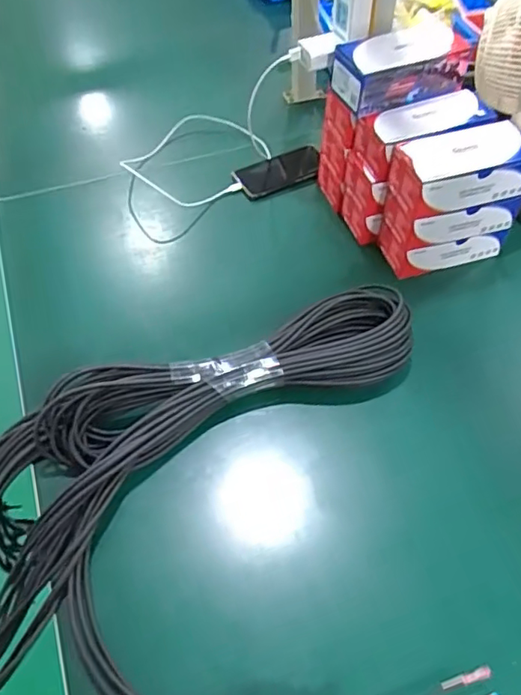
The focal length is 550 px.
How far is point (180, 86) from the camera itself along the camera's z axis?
120.1 centimetres

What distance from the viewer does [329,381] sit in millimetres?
686

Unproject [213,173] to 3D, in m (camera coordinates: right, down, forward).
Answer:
(-0.079, -0.293, 0.928)

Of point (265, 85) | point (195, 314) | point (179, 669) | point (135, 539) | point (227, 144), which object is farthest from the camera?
point (265, 85)

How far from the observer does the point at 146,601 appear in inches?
22.59

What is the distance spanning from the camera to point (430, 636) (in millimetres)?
549

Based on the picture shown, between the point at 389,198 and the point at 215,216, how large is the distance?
0.280m

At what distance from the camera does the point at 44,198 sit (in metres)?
0.916

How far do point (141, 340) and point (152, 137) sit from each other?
598 millimetres

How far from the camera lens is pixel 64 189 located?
0.919m

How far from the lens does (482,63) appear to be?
943 millimetres

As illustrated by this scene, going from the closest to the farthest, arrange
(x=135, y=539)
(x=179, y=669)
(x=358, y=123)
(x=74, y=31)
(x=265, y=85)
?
(x=179, y=669) < (x=135, y=539) < (x=358, y=123) < (x=265, y=85) < (x=74, y=31)

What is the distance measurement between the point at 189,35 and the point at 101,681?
1.316 meters

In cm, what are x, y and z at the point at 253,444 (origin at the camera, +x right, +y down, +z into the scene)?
(-0.9, 11.9, 67.5)

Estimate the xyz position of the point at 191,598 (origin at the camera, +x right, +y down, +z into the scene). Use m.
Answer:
(-0.073, 0.266, 0.585)

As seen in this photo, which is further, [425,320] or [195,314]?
[195,314]

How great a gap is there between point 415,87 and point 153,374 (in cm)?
51.2

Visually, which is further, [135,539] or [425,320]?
[425,320]

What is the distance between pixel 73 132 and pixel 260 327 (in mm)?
561

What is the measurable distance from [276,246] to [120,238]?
0.804ft

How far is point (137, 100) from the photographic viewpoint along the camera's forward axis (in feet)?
3.921

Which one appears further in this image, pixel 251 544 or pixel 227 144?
pixel 227 144

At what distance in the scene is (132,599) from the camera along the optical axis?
0.572 m
